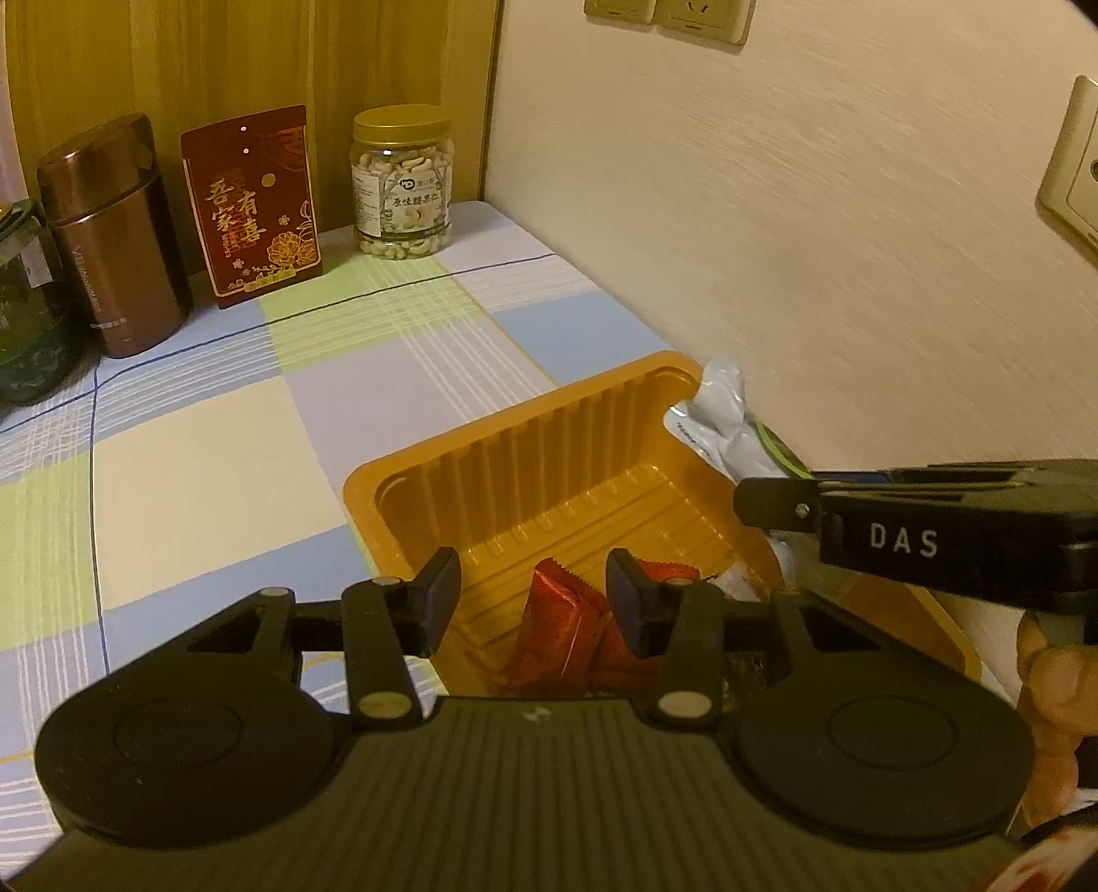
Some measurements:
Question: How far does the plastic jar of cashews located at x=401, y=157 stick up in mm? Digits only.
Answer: 136

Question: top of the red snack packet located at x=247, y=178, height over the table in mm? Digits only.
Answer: 161

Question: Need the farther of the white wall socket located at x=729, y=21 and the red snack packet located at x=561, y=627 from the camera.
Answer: white wall socket

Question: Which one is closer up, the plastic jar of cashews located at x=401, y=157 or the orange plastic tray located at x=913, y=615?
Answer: orange plastic tray

